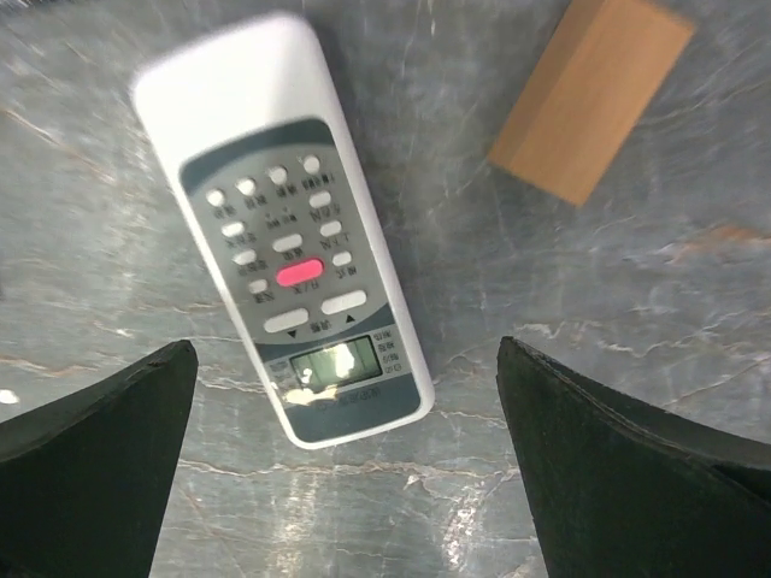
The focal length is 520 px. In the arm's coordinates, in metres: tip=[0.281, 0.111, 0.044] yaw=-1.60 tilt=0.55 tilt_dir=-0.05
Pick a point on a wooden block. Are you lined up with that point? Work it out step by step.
Wooden block: pixel (619, 41)
Where the gripper would land: (344, 327)
Error right in the picture ≈ 0.070 m
Error up in the picture ≈ 0.081 m
Picture right, in the arm's axes = (cos(yaw), sin(yaw)) = (cos(-1.60), sin(-1.60)) = (-0.029, -1.000)
Picture up, in the arm's axes = (-sin(yaw), cos(yaw)) = (1.000, -0.029)
Move = error right × picture right + error up × picture up = 0.070 × (-0.029, -1.000) + 0.081 × (1.000, -0.029) = (0.079, -0.072) m
Goal = tip + move = (0.281, 0.111) + (0.079, -0.072) = (0.360, 0.039) m
Distance to move = √(0.079² + (-0.072)²) = 0.107 m
Lined up (within 0.02 m)? 0.107 ≥ 0.02, so no
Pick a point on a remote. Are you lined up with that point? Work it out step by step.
Remote: pixel (236, 96)
Where the gripper would land: (344, 327)
Error right in the picture ≈ -0.028 m
Error up in the picture ≈ 0.068 m
Picture right, in the arm's axes = (cos(yaw), sin(yaw)) = (cos(-1.60), sin(-1.60)) = (-0.029, -1.000)
Picture up, in the arm's axes = (-sin(yaw), cos(yaw)) = (1.000, -0.029)
Move = error right × picture right + error up × picture up = -0.028 × (-0.029, -1.000) + 0.068 × (1.000, -0.029) = (0.069, 0.026) m
Goal = tip + move = (0.281, 0.111) + (0.069, 0.026) = (0.350, 0.137) m
Distance to move = √(0.069² + 0.026²) = 0.074 m
Lined up (within 0.02 m)? 0.074 ≥ 0.02, so no
